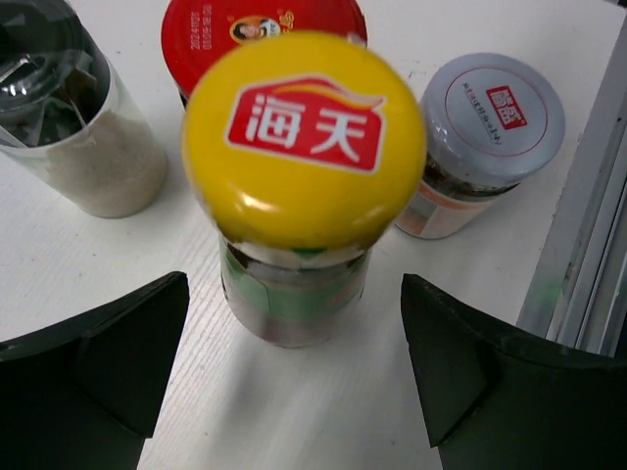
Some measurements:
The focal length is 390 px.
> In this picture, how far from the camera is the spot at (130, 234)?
23.7 centimeters
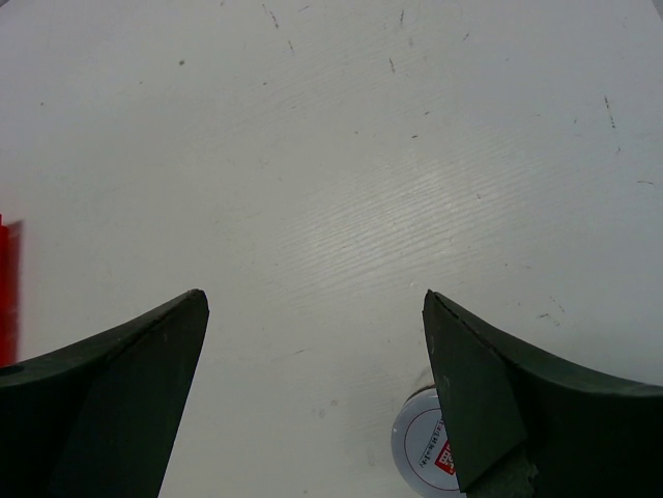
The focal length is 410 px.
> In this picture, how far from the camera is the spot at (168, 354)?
11.1 centimeters
